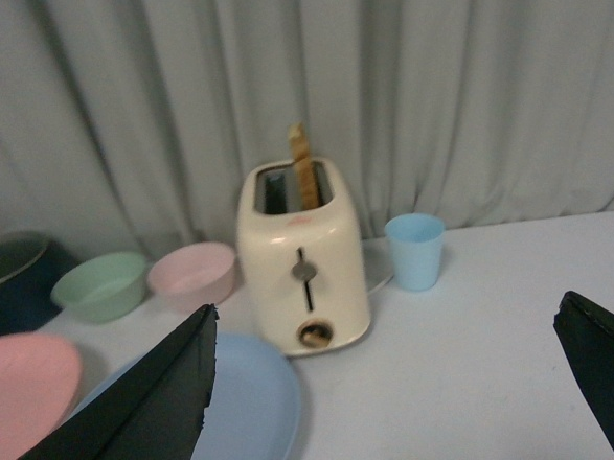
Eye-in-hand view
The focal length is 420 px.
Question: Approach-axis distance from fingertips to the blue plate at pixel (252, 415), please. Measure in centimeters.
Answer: 17.6 cm

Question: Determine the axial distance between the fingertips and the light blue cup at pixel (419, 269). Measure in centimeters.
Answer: 34.9 cm

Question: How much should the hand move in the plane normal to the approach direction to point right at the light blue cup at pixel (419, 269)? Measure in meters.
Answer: Right: 0.099 m / down: 0.257 m

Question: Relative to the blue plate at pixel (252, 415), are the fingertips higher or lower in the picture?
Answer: Higher

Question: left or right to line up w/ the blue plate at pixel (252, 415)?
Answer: Left

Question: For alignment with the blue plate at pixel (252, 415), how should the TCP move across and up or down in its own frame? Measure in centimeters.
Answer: Left: 8.9 cm / down: 30.3 cm

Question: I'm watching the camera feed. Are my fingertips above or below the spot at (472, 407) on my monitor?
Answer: Above

